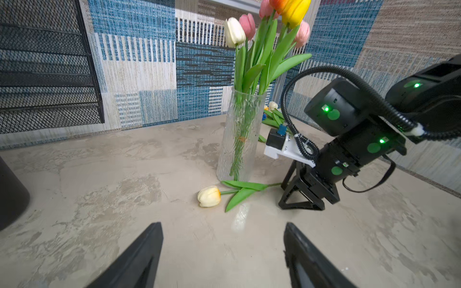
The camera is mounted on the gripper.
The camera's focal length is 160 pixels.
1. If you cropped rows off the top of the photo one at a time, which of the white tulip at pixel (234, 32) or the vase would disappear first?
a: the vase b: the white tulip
b
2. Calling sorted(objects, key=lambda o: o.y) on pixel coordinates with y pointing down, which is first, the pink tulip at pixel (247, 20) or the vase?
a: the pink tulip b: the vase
a
